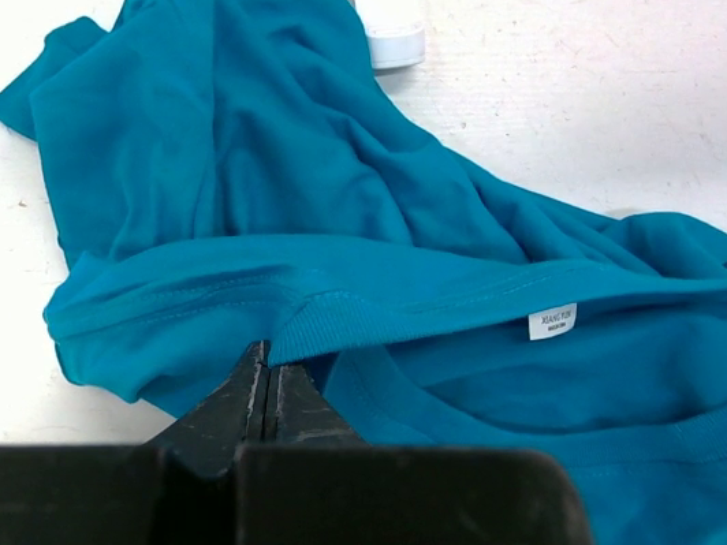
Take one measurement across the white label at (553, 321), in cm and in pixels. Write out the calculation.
True size ≈ 1.8 cm
Endpoints: (529, 328), (575, 316)
Size in the image = √((575 - 529)² + (328 - 316)²) = 48 px
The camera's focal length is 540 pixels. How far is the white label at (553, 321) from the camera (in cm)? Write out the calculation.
Distance = focal length × true size / size in the image = 540 × 1.8 / 48 = 20.2 cm
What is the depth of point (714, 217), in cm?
25.4
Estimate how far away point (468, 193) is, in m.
0.22
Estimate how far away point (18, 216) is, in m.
0.26
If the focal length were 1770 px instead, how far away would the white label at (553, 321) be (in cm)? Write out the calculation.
Distance = focal length × true size / size in the image = 1770 × 1.8 / 48 = 66.4 cm
